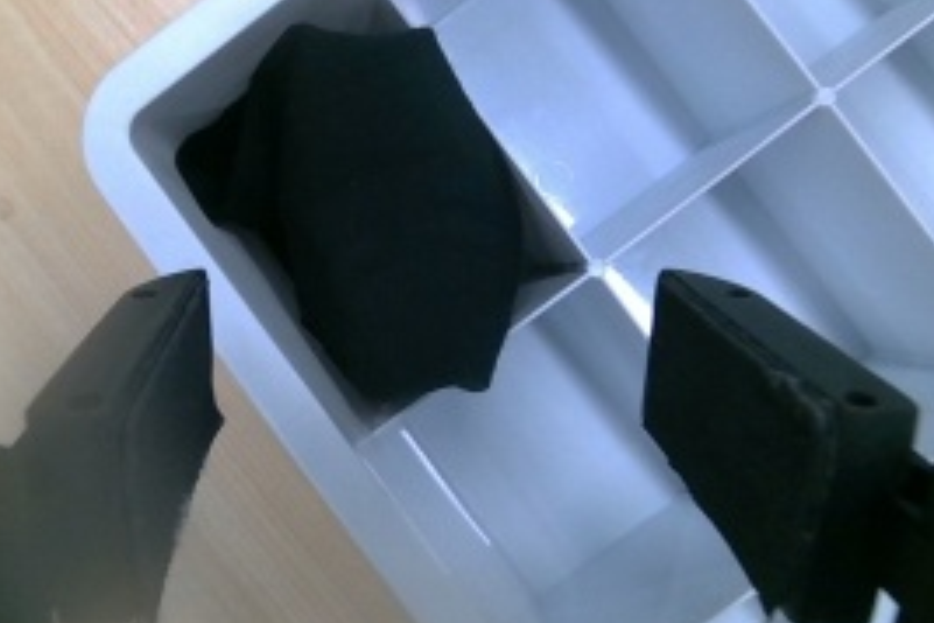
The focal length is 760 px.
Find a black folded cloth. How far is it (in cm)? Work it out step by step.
Pixel: (376, 208)
Endpoints: (265, 57), (499, 349)
Size in pixels = √((499 - 265)² + (349 - 57)²) = 374 px
Real size ≈ 7.3 cm
Distance from the camera = focal length × real size / size in pixels = 760 × 7.3 / 374 = 14.8 cm
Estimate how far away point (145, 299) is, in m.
0.092
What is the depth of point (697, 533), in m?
0.188
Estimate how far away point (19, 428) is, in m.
0.218
